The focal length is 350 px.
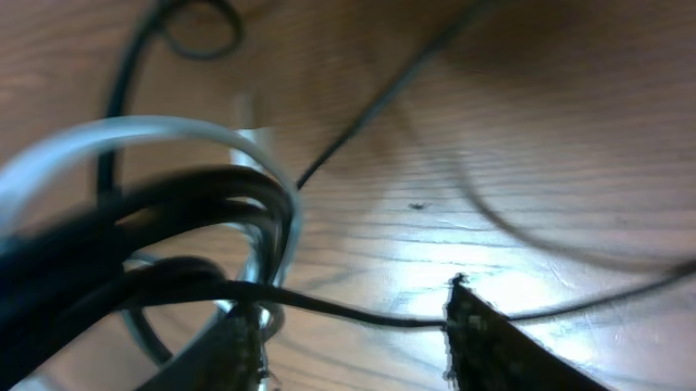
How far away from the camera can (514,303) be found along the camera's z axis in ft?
0.61

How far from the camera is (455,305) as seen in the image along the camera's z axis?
0.08 metres

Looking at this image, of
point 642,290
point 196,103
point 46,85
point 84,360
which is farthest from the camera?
point 84,360

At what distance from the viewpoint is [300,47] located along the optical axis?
208 millimetres

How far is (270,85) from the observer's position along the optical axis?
222 millimetres

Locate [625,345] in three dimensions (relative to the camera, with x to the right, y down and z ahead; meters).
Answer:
(0.136, 0.074, 0.169)

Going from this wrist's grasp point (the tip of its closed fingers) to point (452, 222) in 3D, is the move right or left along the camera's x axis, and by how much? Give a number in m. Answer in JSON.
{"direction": "right", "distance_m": 0.059}

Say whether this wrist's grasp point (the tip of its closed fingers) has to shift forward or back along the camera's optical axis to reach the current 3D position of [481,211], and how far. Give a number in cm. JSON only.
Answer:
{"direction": "forward", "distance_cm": 9.0}

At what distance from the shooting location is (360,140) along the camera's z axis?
0.20m

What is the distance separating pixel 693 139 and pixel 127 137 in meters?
0.35

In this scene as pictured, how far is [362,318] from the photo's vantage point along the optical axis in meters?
0.23

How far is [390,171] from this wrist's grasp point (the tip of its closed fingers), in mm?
119

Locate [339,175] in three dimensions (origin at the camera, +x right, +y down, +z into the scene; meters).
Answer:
(-0.003, -0.011, 0.215)

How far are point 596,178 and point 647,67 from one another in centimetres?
4.9

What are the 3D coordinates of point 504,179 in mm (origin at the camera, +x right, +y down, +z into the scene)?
(80, -7, 177)

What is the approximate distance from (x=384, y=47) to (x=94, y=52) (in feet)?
0.82

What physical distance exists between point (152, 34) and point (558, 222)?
0.29 meters

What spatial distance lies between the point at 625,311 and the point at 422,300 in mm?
98

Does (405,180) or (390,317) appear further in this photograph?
(390,317)

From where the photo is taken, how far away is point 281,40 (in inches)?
8.36

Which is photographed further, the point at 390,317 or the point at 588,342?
the point at 390,317

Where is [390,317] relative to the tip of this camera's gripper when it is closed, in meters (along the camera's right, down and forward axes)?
(0.029, 0.043, 0.126)

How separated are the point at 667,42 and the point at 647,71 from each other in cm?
1.1

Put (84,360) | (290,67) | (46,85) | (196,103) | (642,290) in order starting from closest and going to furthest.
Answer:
(642,290), (290,67), (196,103), (46,85), (84,360)

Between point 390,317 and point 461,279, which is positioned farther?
point 390,317

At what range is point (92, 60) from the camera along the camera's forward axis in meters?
0.29

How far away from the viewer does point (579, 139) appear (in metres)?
0.16
